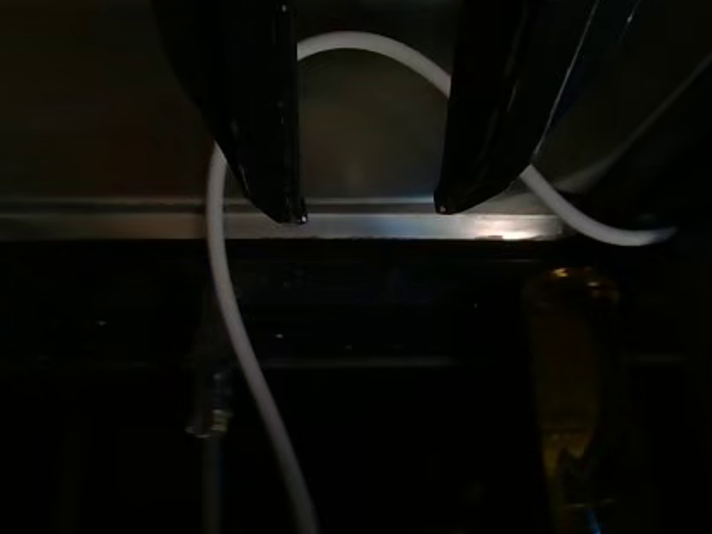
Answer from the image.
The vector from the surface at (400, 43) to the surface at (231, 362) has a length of twenty-four centimetres.
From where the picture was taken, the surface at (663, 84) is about thirty-seven centimetres away.
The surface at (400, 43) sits forty-six centimetres from the camera.
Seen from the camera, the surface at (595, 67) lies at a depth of eight centimetres.
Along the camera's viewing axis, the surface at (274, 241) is forty-seven centimetres out.
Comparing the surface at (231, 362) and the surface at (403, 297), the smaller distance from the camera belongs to the surface at (231, 362).
